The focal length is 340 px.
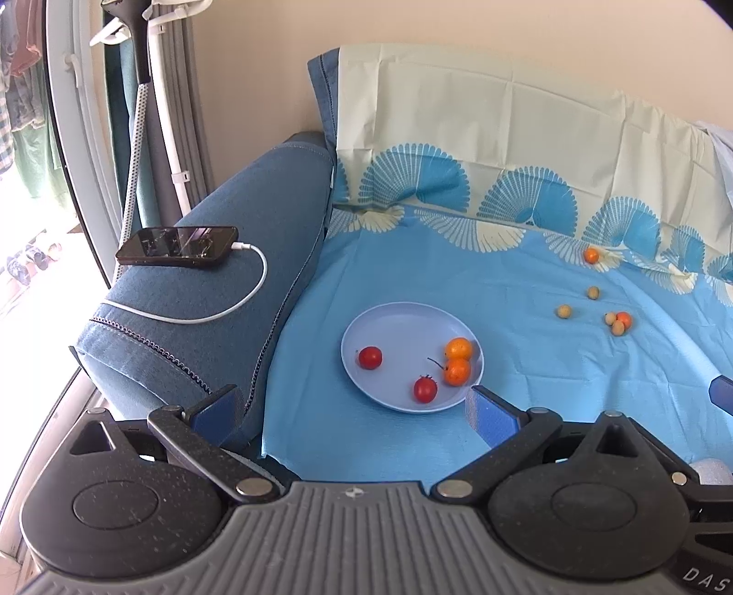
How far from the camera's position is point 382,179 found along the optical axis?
28.34 inches

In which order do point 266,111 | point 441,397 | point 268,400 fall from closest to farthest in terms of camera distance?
1. point 268,400
2. point 441,397
3. point 266,111

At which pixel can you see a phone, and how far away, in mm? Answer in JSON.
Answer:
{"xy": [179, 240], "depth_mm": 371}

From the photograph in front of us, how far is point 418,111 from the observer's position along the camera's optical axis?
25.38 inches

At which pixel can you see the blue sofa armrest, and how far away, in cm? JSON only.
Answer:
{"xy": [220, 302], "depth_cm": 33.9}

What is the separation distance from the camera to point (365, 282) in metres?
0.580

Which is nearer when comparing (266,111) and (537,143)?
(537,143)

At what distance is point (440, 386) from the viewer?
418mm

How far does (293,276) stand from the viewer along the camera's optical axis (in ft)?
1.734

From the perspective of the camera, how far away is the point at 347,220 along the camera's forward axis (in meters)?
0.736

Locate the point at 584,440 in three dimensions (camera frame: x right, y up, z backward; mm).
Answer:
(60, -35, -70)

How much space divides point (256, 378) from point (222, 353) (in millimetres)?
71

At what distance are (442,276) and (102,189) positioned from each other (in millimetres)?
1005

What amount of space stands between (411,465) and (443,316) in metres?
0.233

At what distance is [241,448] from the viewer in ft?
1.098

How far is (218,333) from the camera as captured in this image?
0.327 meters

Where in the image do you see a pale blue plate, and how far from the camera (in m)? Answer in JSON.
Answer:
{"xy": [402, 321], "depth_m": 0.506}

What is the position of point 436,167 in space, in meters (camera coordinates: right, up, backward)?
(0.174, 0.308, -0.694)

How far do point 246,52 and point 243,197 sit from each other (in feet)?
2.028

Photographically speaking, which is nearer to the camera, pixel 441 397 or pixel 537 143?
pixel 441 397
